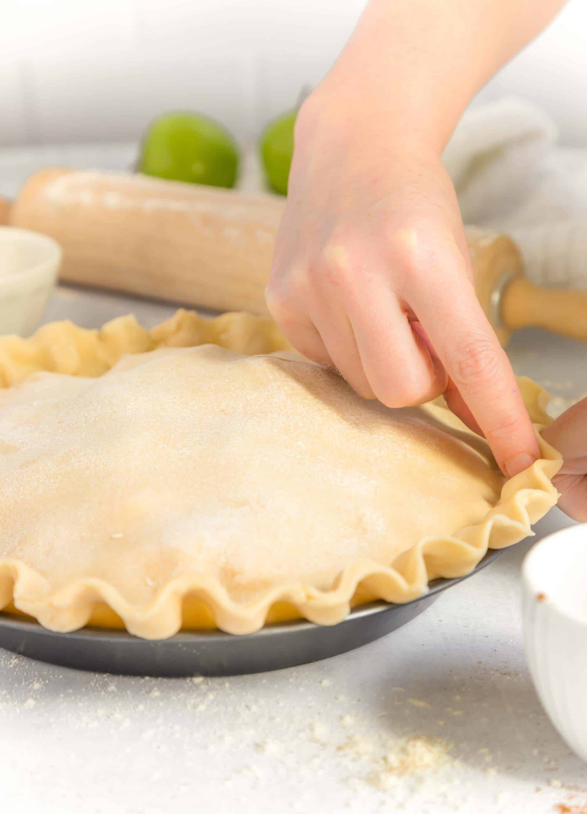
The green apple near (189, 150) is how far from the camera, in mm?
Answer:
957 mm
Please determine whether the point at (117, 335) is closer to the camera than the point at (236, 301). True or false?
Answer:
True
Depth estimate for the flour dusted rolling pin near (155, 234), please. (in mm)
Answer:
811 mm
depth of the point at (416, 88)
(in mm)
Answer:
536 mm
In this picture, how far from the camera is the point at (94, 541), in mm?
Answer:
430 mm
